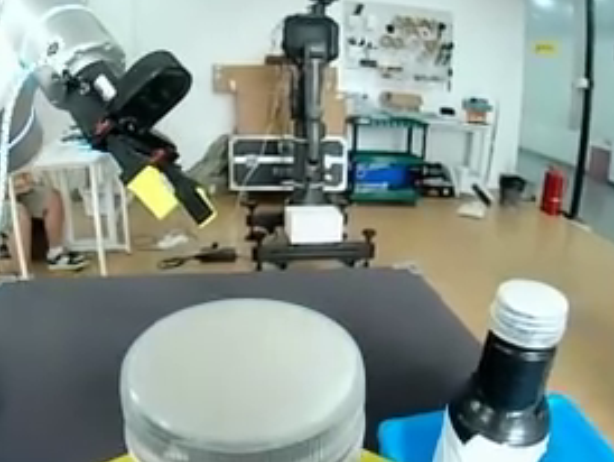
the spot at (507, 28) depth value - 4.33 metres
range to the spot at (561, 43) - 3.86 metres
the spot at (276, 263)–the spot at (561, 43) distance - 3.56 metres
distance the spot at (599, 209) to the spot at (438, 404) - 4.04 metres
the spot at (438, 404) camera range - 0.44 metres
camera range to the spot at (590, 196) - 3.74 metres
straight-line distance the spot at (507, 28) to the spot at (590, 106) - 1.29 metres
